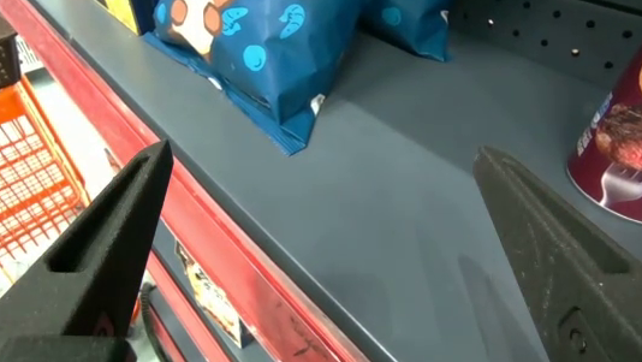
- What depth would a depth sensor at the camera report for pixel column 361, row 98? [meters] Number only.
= 0.308
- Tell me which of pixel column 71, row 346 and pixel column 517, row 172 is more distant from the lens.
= pixel column 517, row 172
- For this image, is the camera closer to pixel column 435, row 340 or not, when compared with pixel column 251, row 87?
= Yes
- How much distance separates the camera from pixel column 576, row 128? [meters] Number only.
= 0.296
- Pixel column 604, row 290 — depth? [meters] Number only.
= 0.078
